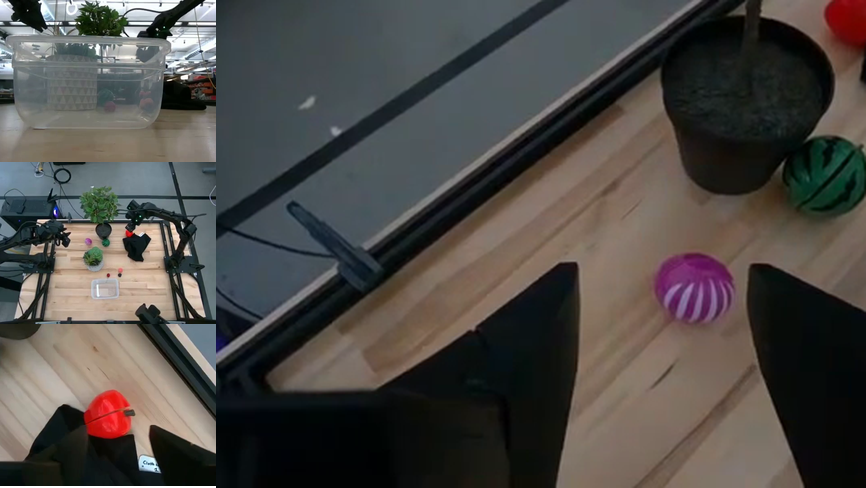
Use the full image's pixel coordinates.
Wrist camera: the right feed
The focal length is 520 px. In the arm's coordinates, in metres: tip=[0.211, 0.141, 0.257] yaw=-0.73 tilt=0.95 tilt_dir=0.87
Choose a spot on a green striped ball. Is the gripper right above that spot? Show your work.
Green striped ball: pixel (827, 175)
Going straight down, the gripper lands at: (653, 472)
Offset right in the image ≈ 0.130 m
Offset up in the image ≈ 0.180 m
Image right, in the arm's axes = (cos(yaw), sin(yaw)) = (cos(-0.73), sin(-0.73)) = (0.745, -0.667)
Image up, in the arm's axes = (-sin(yaw), cos(yaw)) = (0.667, 0.745)
Move = offset right · image right + offset up · image up = 0.130 · (0.745, -0.667) + 0.180 · (0.667, 0.745) = (0.217, 0.047) m
Goal = tip + move = (0.211, 0.141) + (0.217, 0.047) = (0.428, 0.188) m
Distance to move = √(0.217² + 0.047²) = 0.222 m
Lined up (within 0.02 m)? 0.222 ≥ 0.02, so no
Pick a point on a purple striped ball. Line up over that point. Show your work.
Purple striped ball: pixel (696, 290)
Going straight down, the gripper lands at: (653, 472)
Offset right in the image ≈ 0.030 m
Offset up in the image ≈ 0.102 m
Image right, in the arm's axes = (cos(yaw), sin(yaw)) = (cos(-0.73), sin(-0.73)) = (0.745, -0.667)
Image up, in the arm's axes = (-sin(yaw), cos(yaw)) = (0.667, 0.745)
Move = offset right · image right + offset up · image up = 0.030 · (0.745, -0.667) + 0.102 · (0.667, 0.745) = (0.090, 0.056) m
Goal = tip + move = (0.211, 0.141) + (0.090, 0.056) = (0.301, 0.197) m
Distance to move = √(0.090² + 0.056²) = 0.106 m
Lined up already (within 0.02 m)? 0.106 ≥ 0.02, so no
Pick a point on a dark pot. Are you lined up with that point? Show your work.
Dark pot: pixel (746, 110)
Going straight down, the gripper lands at: (653, 472)
Offset right in the image ≈ 0.072 m
Offset up in the image ≈ 0.216 m
Image right, in the arm's axes = (cos(yaw), sin(yaw)) = (cos(-0.73), sin(-0.73)) = (0.745, -0.667)
Image up, in the arm's axes = (-sin(yaw), cos(yaw)) = (0.667, 0.745)
Move = offset right · image right + offset up · image up = 0.072 · (0.745, -0.667) + 0.216 · (0.667, 0.745) = (0.198, 0.113) m
Goal = tip + move = (0.211, 0.141) + (0.198, 0.113) = (0.409, 0.254) m
Distance to move = √(0.198² + 0.113²) = 0.228 m
Lined up (within 0.02 m)? 0.228 ≥ 0.02, so no
